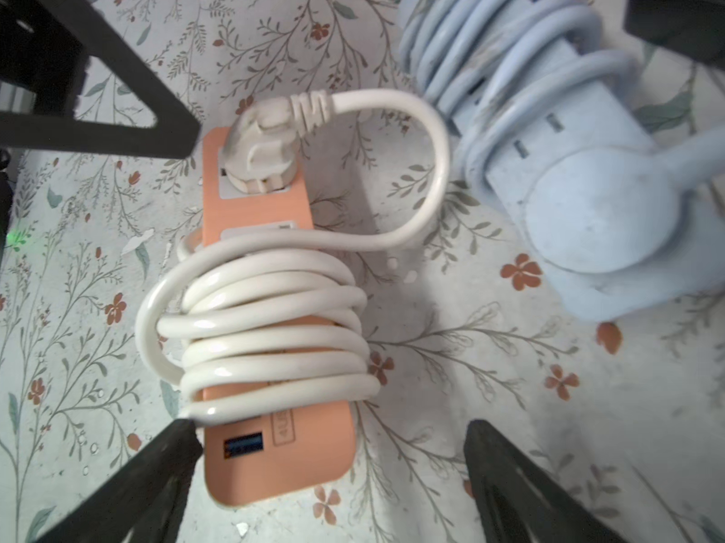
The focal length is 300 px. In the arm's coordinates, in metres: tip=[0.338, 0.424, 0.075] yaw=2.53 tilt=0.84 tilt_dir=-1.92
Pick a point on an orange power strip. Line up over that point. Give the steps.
Orange power strip: at (275, 477)
Where the gripper would land: (334, 437)
Error right in the picture ≈ -0.016 m
Error up in the picture ≈ -0.010 m
Picture right, in the arm's axes = (cos(yaw), sin(yaw)) = (cos(2.53), sin(2.53)) = (-0.819, 0.574)
Picture up, in the arm's axes = (-sin(yaw), cos(yaw)) = (-0.574, -0.819)
Move = error right * picture right + error up * picture up = -0.016 * (-0.819, 0.574) + (-0.010) * (-0.574, -0.819) = (0.019, -0.001) m
Target = tip + move = (0.338, 0.424) + (0.019, -0.001) = (0.357, 0.423) m
Distance to move = sqrt(0.019^2 + (-0.001)^2) = 0.019 m
Lined up before moving (within 0.02 m)? 0.019 < 0.02, so yes
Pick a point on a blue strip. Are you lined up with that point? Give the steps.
Blue strip: at (595, 211)
Where the gripper would land: (334, 437)
Error right in the picture ≈ 0.084 m
Error up in the picture ≈ 0.063 m
Picture right, in the arm's axes = (cos(yaw), sin(yaw)) = (cos(2.53), sin(2.53)) = (-0.819, 0.574)
Picture up, in the arm's axes = (-sin(yaw), cos(yaw)) = (-0.574, -0.819)
Move = error right * picture right + error up * picture up = 0.084 * (-0.819, 0.574) + 0.063 * (-0.574, -0.819) = (-0.105, -0.003) m
Target = tip + move = (0.338, 0.424) + (-0.105, -0.003) = (0.233, 0.421) m
Distance to move = sqrt((-0.105)^2 + (-0.003)^2) = 0.105 m
Lined up (within 0.02 m)? 0.105 >= 0.02, so no
